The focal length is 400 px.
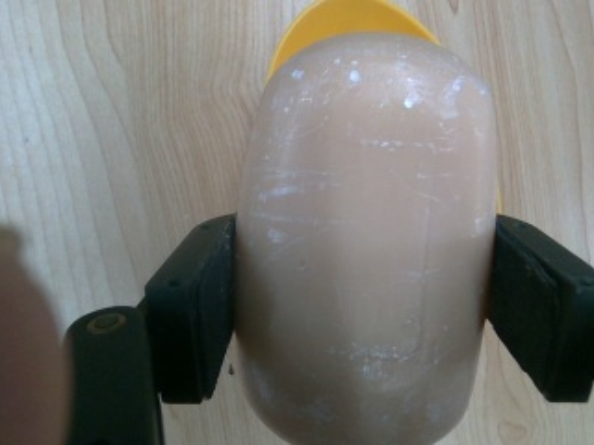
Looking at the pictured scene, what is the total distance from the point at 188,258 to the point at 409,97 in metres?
0.051

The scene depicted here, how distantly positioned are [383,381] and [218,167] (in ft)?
0.418

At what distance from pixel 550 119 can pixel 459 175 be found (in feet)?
0.489

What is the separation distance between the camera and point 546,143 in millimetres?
186

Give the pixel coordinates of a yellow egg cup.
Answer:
(344,19)

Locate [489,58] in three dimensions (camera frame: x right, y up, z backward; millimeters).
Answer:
(92, 79, -185)

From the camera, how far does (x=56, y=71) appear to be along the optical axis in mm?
178

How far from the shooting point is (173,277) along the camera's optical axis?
2.72 inches

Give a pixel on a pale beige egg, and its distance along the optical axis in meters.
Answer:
(366, 241), 0.075 meters

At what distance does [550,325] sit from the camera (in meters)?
0.065

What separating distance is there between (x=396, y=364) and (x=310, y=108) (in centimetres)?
5.2

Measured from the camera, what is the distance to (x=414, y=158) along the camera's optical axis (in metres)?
0.074

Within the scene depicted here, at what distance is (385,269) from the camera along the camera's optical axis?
0.075 meters

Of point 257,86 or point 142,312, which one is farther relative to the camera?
point 257,86

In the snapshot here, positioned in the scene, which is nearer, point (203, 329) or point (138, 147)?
point (203, 329)

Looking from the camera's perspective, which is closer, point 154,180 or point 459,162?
point 459,162

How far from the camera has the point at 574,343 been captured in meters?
0.063

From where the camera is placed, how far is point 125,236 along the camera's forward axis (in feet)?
0.587

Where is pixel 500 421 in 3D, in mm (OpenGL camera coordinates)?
(98, -96, -186)
